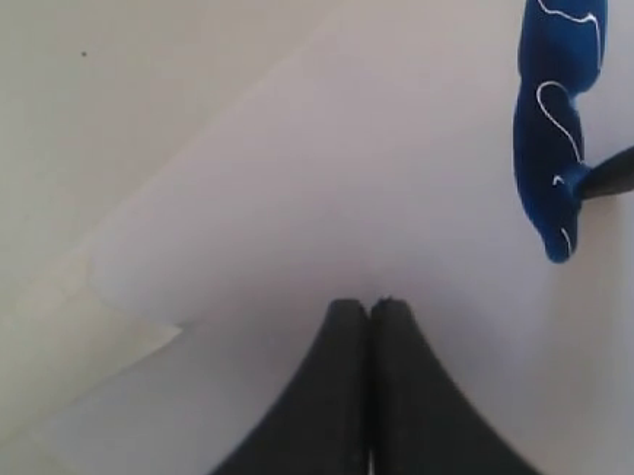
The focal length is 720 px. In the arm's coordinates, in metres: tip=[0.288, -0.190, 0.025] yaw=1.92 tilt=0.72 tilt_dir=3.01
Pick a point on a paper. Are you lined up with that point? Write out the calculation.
Paper: at (389, 137)
Where the gripper would land, going straight down: (337, 354)
Offset right in the picture ~ 0.012 m
Offset up in the picture ~ 0.044 m
Picture right, in the arm's axes = (cos(yaw), sin(yaw)) = (cos(1.92), sin(1.92)) = (-0.342, 0.940)
Picture up, in the arm's axes = (-sin(yaw), cos(yaw)) = (-0.940, -0.342)
Move = offset right * picture right + offset up * picture up = 0.012 * (-0.342, 0.940) + 0.044 * (-0.940, -0.342) = (-0.045, -0.004) m
Goal = tip + move = (0.288, -0.190) + (-0.045, -0.004) = (0.243, -0.194) m
Distance to move = sqrt((-0.045)**2 + (-0.004)**2) = 0.045 m
Lined up (within 0.02 m)? 0.045 >= 0.02, so no
